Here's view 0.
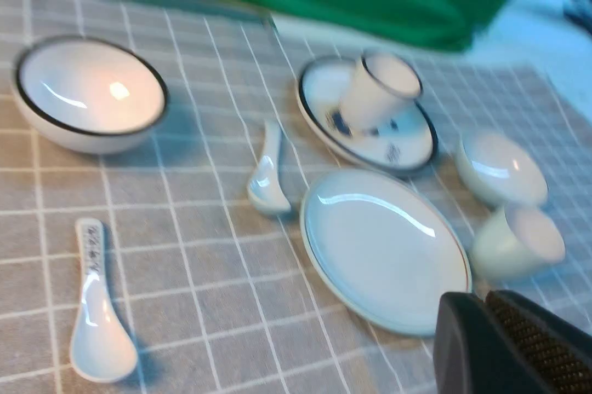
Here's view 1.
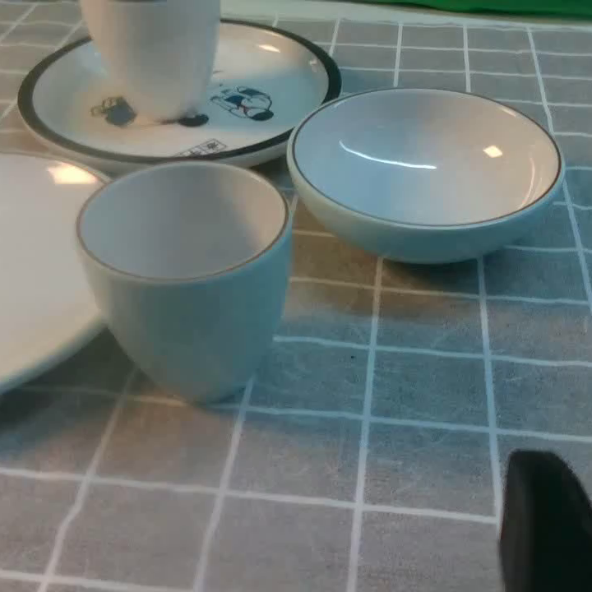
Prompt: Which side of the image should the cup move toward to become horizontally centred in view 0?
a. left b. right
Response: a

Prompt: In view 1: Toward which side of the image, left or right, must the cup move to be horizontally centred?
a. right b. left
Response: a

